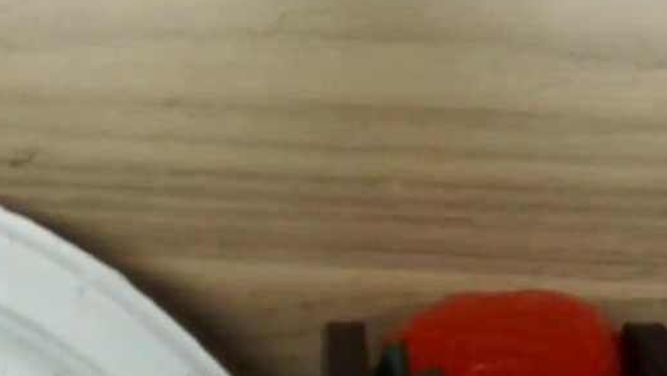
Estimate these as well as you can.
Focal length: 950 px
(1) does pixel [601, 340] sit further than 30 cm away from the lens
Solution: No
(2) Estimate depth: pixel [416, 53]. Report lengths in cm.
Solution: Approx. 18.5 cm
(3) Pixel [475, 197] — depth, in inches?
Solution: Approx. 7.3 in
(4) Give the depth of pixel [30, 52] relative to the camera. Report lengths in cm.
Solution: Approx. 18.9 cm
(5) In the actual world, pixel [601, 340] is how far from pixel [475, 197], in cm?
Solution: Approx. 3.9 cm
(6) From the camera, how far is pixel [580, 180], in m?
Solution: Approx. 0.184 m
